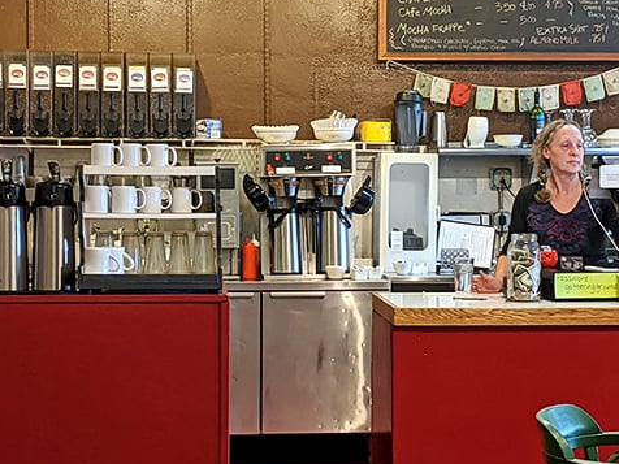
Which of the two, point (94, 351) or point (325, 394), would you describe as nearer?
point (94, 351)

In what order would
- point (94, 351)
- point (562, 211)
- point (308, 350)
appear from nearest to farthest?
1. point (94, 351)
2. point (562, 211)
3. point (308, 350)

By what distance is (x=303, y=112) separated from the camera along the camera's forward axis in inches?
266

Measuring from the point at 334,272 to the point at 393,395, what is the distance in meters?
2.11

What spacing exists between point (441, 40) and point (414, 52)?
0.17 m

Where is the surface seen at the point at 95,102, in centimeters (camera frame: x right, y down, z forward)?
(-113, -69, 621)

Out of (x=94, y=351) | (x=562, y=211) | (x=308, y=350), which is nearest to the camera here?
(x=94, y=351)

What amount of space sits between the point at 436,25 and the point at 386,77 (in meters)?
0.42

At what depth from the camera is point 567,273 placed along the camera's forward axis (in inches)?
161

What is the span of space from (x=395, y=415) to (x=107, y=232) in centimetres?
117

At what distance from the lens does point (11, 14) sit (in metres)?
6.68

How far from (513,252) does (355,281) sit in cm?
202

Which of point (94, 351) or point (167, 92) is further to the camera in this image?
point (167, 92)

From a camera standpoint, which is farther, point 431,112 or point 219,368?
point 431,112

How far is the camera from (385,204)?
641 cm

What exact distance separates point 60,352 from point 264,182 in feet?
8.68

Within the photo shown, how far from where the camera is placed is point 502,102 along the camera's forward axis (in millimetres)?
6777

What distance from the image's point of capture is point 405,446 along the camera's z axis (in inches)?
158

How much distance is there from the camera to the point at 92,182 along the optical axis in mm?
4120

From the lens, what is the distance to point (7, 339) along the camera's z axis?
12.3ft

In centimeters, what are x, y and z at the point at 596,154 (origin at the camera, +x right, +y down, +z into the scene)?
(160, -44, 648)

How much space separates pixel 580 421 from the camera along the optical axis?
3.06 metres

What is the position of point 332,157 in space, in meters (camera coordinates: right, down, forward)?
(0.12, -0.39, 6.13)
